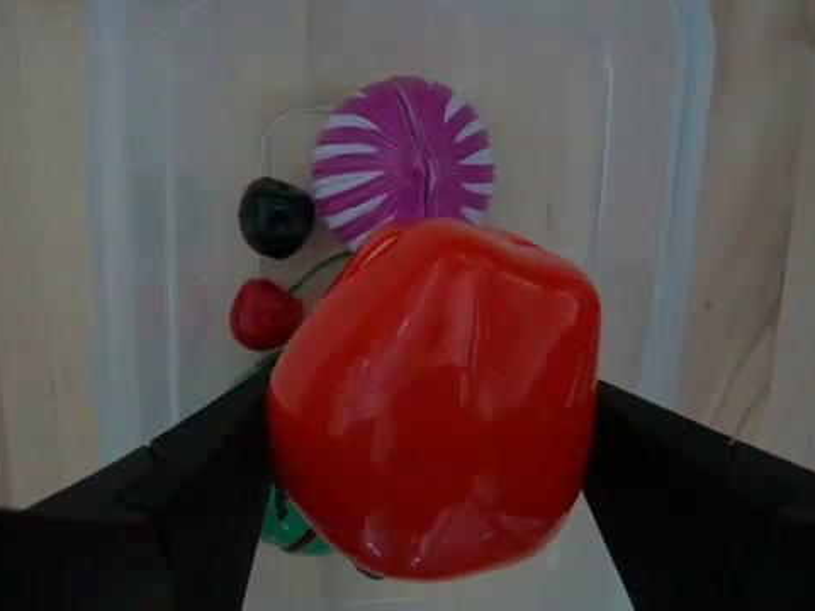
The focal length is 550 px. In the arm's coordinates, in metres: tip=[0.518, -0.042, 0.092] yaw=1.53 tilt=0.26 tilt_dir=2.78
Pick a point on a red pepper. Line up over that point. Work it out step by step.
Red pepper: pixel (435, 399)
Going straight down, the gripper lands at: (424, 406)
Gap right in the picture ~ -0.004 m
Gap up in the picture ~ 0.010 m
Picture right, in the arm's axes = (cos(yaw), sin(yaw)) = (cos(1.53), sin(1.53)) = (0.041, 0.999)
Picture up, in the arm's axes = (-sin(yaw), cos(yaw)) = (-0.999, 0.041)
Move = gap right * picture right + gap up * picture up = -0.004 * (0.041, 0.999) + 0.010 * (-0.999, 0.041) = (-0.010, -0.004) m
Target = tip + move = (0.518, -0.042) + (-0.010, -0.004) = (0.508, -0.046) m
Length of the move = sqrt((-0.010)**2 + (-0.004)**2) = 0.011 m
Lined up before moving (within 0.02 m)? 0.011 < 0.02, so yes
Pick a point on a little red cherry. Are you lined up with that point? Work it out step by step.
Little red cherry: pixel (264, 313)
Going straight down, the gripper lands at: (424, 406)
Gap right in the picture ~ -0.040 m
Gap up in the picture ~ 0.012 m
Picture right, in the arm's axes = (cos(yaw), sin(yaw)) = (cos(1.53), sin(1.53)) = (0.041, 0.999)
Picture up, in the arm's axes = (-sin(yaw), cos(yaw)) = (-0.999, 0.041)
Move = gap right * picture right + gap up * picture up = -0.040 * (0.041, 0.999) + 0.012 * (-0.999, 0.041) = (-0.014, -0.039) m
Target = tip + move = (0.518, -0.042) + (-0.014, -0.039) = (0.504, -0.081) m
Length of the move = sqrt((-0.014)**2 + (-0.039)**2) = 0.041 m
Lined up (within 0.02 m)? 0.041 >= 0.02, so no
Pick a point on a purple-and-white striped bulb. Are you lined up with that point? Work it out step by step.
Purple-and-white striped bulb: pixel (404, 155)
Going straight down, the gripper lands at: (424, 406)
Gap right in the picture ~ 0.002 m
Gap up in the picture ~ 0.056 m
Picture right, in the arm's axes = (cos(yaw), sin(yaw)) = (cos(1.53), sin(1.53)) = (0.041, 0.999)
Picture up, in the arm's axes = (-sin(yaw), cos(yaw)) = (-0.999, 0.041)
Move = gap right * picture right + gap up * picture up = 0.002 * (0.041, 0.999) + 0.056 * (-0.999, 0.041) = (-0.056, 0.004) m
Target = tip + move = (0.518, -0.042) + (-0.056, 0.004) = (0.462, -0.038) m
Length of the move = sqrt((-0.056)**2 + 0.004**2) = 0.056 m
Lined up (within 0.02 m)? 0.056 >= 0.02, so no
